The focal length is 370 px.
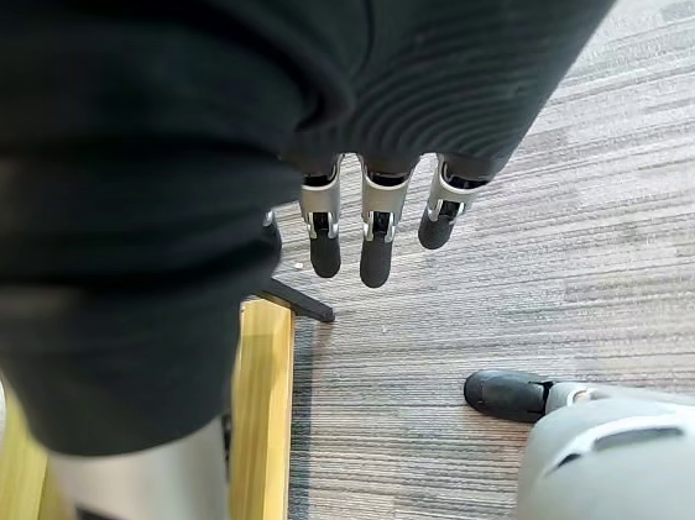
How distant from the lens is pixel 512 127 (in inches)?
2.96

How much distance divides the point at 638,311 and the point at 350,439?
1.392ft

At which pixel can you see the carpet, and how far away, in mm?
[521,284], 517 mm

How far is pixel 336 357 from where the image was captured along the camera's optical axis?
0.597m

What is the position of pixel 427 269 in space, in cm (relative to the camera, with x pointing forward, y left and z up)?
(57.8, -12.4, -1.6)

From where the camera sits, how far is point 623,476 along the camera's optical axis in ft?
0.361

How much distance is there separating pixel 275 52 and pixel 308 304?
1.722ft

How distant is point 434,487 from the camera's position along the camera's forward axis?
1.587ft

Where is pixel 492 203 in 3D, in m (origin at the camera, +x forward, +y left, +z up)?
(0.568, -0.220, 0.086)

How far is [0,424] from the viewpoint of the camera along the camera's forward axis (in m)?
0.200

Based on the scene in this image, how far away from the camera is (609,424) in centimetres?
14.4

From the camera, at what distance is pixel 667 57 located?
52.9cm

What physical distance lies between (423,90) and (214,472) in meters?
0.072

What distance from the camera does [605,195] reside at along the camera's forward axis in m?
0.507

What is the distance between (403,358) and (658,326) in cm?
32.0

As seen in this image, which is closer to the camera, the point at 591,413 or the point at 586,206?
the point at 591,413

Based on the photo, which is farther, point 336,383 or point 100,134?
point 336,383

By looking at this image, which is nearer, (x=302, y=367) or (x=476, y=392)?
(x=476, y=392)
